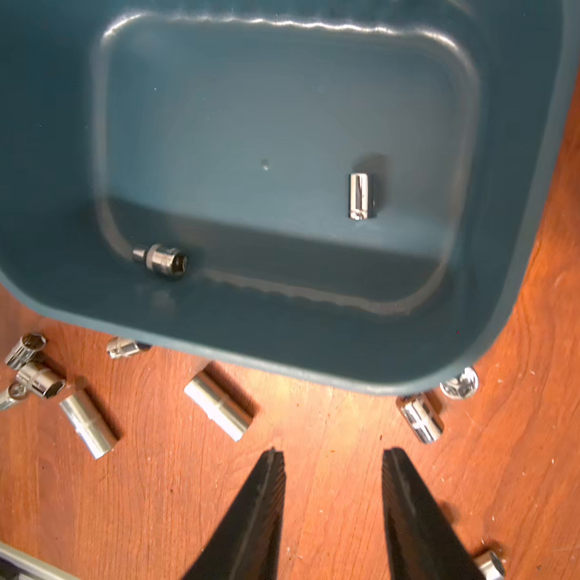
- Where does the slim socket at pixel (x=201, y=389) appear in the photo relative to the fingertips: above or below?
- Above.
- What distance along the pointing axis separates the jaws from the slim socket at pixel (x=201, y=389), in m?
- 0.096 metres.
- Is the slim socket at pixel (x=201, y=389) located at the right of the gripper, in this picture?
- No.
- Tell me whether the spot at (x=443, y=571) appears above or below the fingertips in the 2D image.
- Below.
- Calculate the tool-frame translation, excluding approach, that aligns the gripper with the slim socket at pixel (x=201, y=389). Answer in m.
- 0.090 metres to the left, 0.061 metres down.
